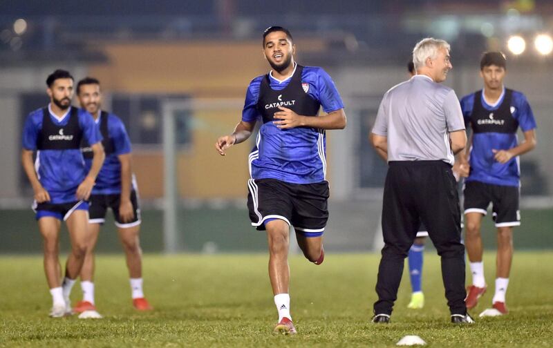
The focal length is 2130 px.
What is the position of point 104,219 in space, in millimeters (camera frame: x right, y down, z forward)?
(-1708, 455, 21109)

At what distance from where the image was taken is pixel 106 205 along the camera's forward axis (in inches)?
828

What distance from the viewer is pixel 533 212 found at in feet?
135

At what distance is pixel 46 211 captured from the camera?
19062 millimetres

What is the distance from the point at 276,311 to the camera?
19.5 meters

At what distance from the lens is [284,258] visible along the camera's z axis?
1458 centimetres

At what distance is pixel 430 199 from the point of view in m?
15.5

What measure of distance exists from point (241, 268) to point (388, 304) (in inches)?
652

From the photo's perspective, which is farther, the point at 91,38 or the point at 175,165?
the point at 91,38

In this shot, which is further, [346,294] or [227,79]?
[227,79]

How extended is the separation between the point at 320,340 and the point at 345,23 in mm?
62789

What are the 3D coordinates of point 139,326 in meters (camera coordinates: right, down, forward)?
(-1.01, 1.12, 15.63)

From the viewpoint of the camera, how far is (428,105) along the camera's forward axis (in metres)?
15.5

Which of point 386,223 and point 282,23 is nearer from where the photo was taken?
point 386,223

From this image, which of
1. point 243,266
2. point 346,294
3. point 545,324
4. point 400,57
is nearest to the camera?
point 545,324

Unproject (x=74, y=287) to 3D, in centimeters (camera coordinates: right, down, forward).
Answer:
(-250, 141, 2639)

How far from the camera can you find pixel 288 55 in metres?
15.1

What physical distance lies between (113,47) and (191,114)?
98.5ft

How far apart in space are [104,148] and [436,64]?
19.0 ft

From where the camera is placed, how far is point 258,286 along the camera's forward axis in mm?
25984

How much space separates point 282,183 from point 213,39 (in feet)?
192

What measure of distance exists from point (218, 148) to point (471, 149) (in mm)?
4868

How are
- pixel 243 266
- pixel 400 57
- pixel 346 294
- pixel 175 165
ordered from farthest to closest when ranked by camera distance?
pixel 400 57 → pixel 175 165 → pixel 243 266 → pixel 346 294
